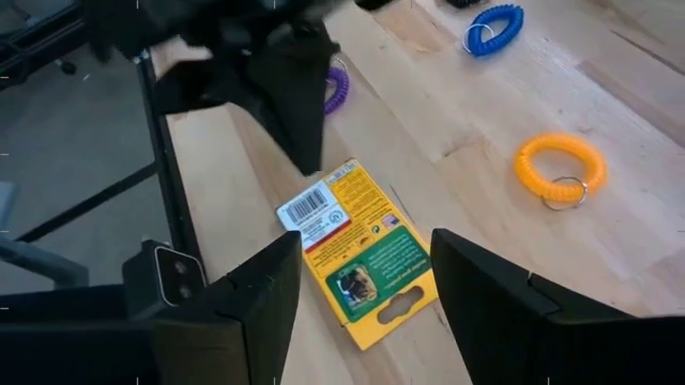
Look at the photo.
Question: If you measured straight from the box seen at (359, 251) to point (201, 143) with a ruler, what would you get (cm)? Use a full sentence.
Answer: The estimated distance from point (201, 143) to the box seen at (359, 251) is 19.2cm.

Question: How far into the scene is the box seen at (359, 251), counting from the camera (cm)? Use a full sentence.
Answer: The box seen at (359, 251) lies at roughly 22.9cm from the camera.

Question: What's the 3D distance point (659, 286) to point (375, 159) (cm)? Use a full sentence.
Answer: The vector from point (659, 286) to point (375, 159) has a length of 18.4cm.

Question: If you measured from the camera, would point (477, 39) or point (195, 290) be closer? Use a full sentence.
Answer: Comparing point (477, 39) and point (195, 290), the smaller distance from the camera belongs to point (195, 290).

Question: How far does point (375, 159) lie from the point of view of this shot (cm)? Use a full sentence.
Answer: From the viewpoint of this photo, point (375, 159) is 27.0cm away.

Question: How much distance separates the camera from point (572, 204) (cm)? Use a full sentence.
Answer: Measured from the camera, point (572, 204) is 21.4cm away.

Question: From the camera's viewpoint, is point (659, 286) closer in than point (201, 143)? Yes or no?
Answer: Yes.

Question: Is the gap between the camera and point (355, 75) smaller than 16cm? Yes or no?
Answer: No.

